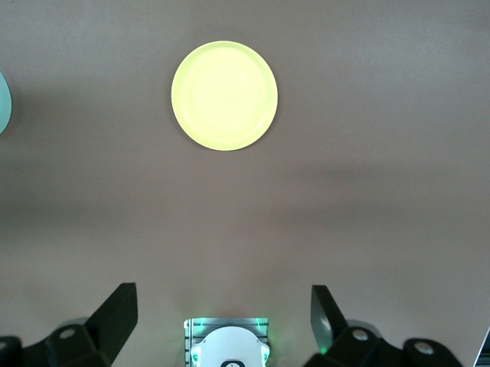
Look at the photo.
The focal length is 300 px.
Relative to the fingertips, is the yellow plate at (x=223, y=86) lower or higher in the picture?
The yellow plate at (x=223, y=86) is higher in the picture.
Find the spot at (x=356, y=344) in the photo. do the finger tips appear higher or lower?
The finger tips are higher in the photo.
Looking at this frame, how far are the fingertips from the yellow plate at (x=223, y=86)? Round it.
My estimate: 0.43m.
